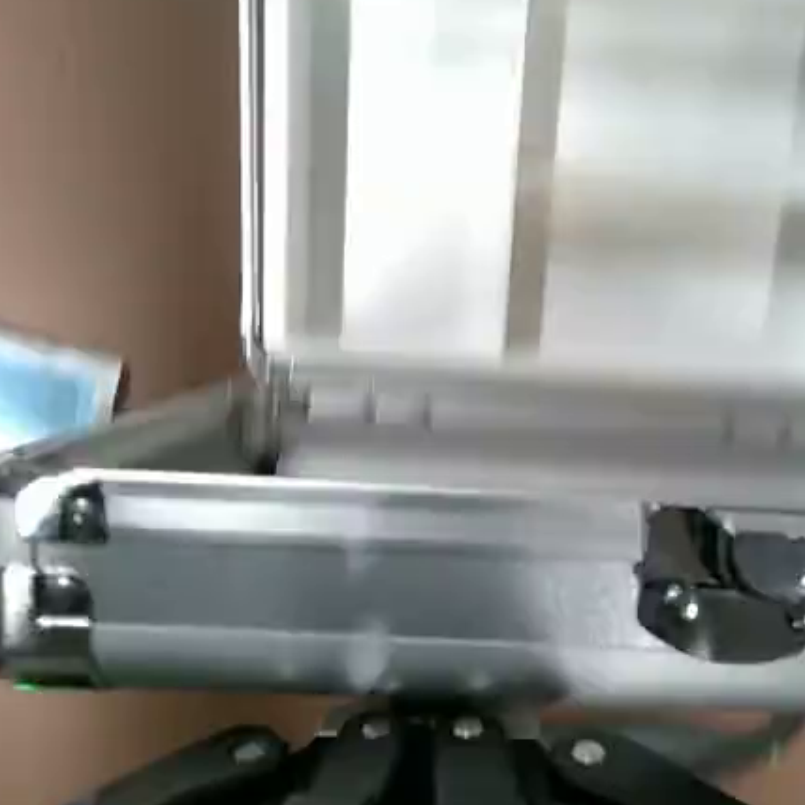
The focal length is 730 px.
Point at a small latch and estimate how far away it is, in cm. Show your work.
Location: (740, 587)
Edges: (736, 663), (746, 515)
Apparent size = √((746 − 736)² + (663 − 515)²) = 148 px
Physical size ≈ 2.1 cm
Distance from the camera = focal length × physical size / apparent size = 730 × 2.1 / 148 = 10.4 cm
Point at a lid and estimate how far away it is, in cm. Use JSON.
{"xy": [599, 179], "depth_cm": 27.1}
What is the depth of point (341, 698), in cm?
40.8
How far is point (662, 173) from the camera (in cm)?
27.1
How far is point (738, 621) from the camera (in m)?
0.102
